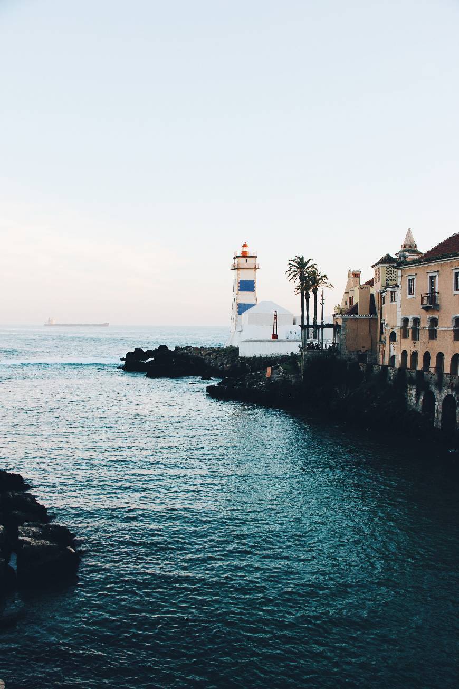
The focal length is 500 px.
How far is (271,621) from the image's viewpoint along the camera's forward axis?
19547 mm

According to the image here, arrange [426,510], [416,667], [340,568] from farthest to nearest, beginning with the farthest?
[426,510]
[340,568]
[416,667]

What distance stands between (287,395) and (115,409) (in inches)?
872

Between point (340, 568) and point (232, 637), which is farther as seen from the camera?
point (340, 568)

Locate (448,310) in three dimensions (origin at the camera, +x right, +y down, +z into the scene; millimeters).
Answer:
(20613, -3175, 47344)

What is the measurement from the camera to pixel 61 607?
66.3 feet

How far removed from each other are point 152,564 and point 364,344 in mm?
49393

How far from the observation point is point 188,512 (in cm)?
2952

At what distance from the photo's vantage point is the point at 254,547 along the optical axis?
2531cm

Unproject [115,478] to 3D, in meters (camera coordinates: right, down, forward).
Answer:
(-7.97, 9.35, 35.12)

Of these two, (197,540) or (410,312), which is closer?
(197,540)

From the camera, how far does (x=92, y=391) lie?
76.4 meters

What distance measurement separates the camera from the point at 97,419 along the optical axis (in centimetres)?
5506

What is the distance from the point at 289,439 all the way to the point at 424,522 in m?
19.5

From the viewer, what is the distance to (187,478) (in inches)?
1399

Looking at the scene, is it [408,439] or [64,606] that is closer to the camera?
[64,606]

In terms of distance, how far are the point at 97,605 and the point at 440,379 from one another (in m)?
36.9

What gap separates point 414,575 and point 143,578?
40.3 ft

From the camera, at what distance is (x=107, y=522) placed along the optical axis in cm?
2800

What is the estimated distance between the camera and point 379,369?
2281 inches

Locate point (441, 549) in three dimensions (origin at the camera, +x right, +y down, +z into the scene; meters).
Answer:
(10.64, 10.25, 25.22)

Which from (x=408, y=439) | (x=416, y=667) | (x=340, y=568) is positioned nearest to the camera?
(x=416, y=667)

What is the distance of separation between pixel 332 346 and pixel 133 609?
57.5 meters
